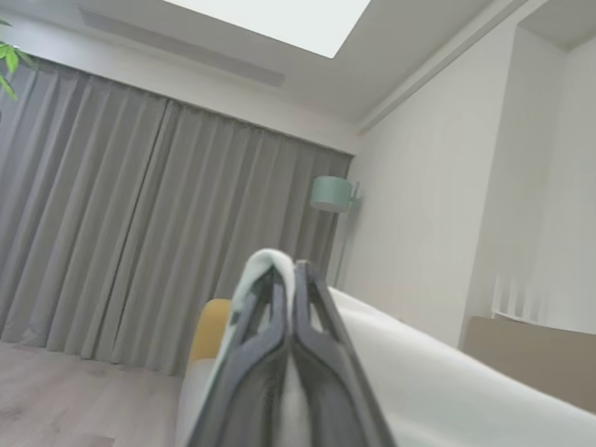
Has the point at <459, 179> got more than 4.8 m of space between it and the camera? no
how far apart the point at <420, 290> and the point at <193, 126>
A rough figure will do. 2.3 m
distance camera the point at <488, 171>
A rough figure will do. 1.8 m
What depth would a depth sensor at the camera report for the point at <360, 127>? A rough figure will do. 3.7 m
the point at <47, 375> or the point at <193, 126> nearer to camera the point at <47, 375>
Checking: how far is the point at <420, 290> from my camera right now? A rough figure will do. 2.1 m
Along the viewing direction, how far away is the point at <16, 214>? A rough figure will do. 3.1 m
